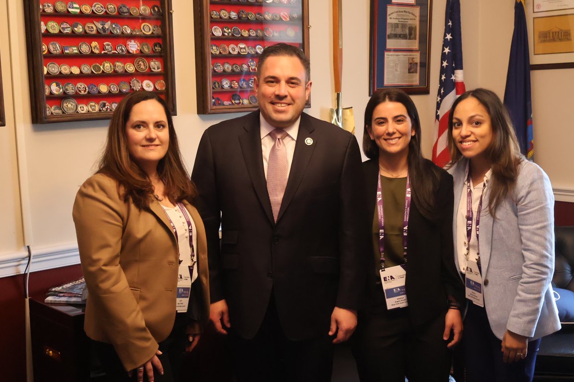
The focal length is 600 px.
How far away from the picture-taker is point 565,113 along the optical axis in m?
3.78

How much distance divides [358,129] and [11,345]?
2307 millimetres

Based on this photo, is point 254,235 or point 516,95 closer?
point 254,235

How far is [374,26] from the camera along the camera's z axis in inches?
149

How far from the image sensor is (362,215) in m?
2.07

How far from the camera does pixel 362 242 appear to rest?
6.74 feet

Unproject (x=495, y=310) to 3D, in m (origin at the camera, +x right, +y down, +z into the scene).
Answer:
(0.70, 0.40, 2.03)

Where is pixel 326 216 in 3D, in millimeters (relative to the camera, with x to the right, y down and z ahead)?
(134, 85, 2040)

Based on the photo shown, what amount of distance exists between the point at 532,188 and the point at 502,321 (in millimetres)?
456

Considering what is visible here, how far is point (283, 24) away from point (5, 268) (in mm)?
1880

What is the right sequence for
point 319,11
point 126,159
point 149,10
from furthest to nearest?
point 319,11, point 149,10, point 126,159

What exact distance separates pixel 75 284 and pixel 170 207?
885mm

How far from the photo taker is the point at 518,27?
387cm

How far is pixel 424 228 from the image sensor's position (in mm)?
2099

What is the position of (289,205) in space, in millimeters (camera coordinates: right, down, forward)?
(10, 47, 1976)

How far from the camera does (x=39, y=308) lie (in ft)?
7.98

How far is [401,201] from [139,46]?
1.46 meters

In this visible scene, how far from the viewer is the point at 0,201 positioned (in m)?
2.46

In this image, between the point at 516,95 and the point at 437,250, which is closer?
the point at 437,250

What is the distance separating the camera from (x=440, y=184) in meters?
2.17

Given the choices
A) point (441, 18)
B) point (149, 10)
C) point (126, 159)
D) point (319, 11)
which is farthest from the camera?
point (441, 18)

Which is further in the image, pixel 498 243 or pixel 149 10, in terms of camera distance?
pixel 149 10

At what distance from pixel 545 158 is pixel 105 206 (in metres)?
3.12
